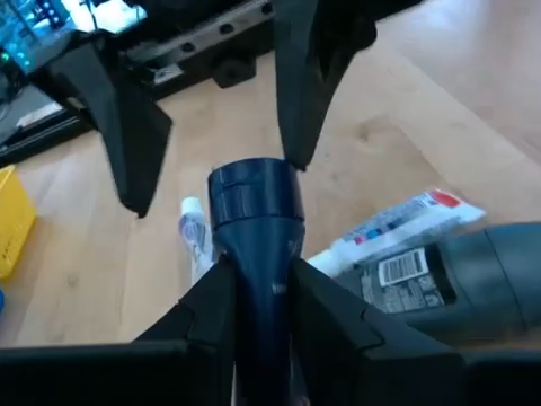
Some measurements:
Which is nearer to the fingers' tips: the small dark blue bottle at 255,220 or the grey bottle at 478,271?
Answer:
The small dark blue bottle
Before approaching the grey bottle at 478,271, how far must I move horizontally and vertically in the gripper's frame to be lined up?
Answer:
Right by 9.4 cm, down by 2.1 cm
